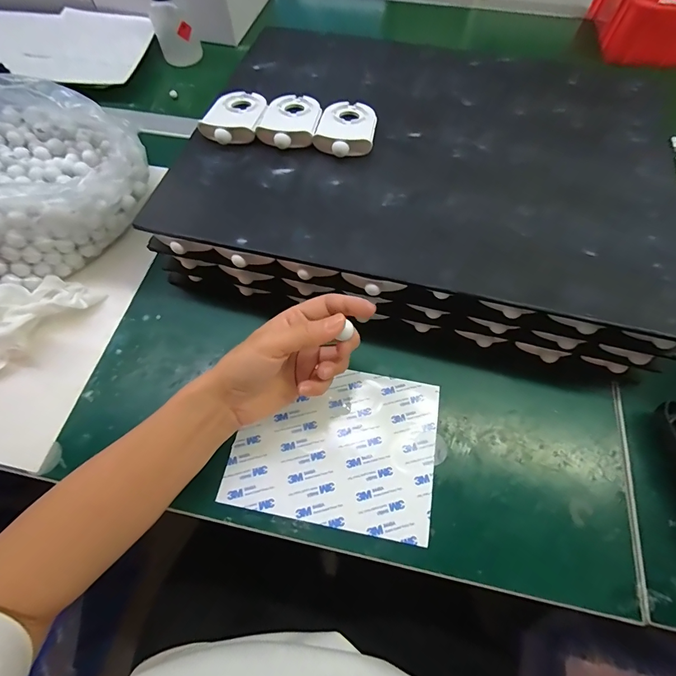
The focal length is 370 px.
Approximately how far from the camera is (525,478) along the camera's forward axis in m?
0.319

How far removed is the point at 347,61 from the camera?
0.462 meters

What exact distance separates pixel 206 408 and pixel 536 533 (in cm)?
27.8

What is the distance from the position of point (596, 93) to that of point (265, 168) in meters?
0.390

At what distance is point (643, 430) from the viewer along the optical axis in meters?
0.334

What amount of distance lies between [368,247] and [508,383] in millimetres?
184

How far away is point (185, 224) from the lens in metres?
0.337

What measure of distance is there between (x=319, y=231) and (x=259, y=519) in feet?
0.808

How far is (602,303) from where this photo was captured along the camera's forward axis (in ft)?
0.983

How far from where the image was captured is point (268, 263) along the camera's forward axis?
1.150 ft

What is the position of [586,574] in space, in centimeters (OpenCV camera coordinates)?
(18.9, 18.0, 28.5)

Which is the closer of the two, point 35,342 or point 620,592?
point 620,592

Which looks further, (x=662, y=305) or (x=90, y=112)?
(x=90, y=112)

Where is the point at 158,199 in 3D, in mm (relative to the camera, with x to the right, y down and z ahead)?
(-172, -132, 357)

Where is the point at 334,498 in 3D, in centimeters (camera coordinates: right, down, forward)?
(-0.3, 13.3, 31.1)

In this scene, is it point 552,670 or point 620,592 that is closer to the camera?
point 620,592

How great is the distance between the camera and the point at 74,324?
378 millimetres

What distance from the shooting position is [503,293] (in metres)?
0.305

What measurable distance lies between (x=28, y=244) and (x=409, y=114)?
40.7 centimetres

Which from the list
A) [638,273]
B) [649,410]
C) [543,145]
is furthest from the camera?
[543,145]

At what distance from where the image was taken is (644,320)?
11.55 inches

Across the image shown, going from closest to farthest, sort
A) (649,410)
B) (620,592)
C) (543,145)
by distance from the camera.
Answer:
(620,592) → (649,410) → (543,145)

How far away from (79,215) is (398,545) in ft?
1.362
